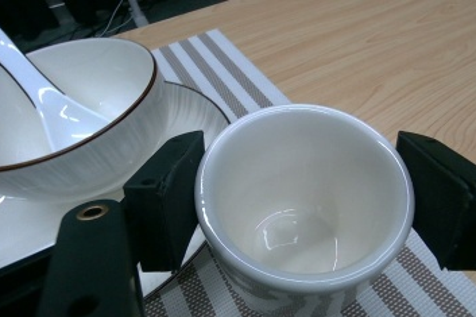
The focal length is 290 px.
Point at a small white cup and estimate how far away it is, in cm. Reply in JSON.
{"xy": [302, 203], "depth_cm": 13.7}
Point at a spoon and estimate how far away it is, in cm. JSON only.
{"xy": [47, 101], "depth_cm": 18.5}
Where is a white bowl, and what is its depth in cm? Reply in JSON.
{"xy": [108, 78], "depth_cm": 20.4}
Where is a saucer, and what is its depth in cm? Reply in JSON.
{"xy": [198, 112], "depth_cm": 22.1}
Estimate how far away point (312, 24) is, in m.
0.34
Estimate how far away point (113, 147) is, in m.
0.14
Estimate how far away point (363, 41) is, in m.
0.32
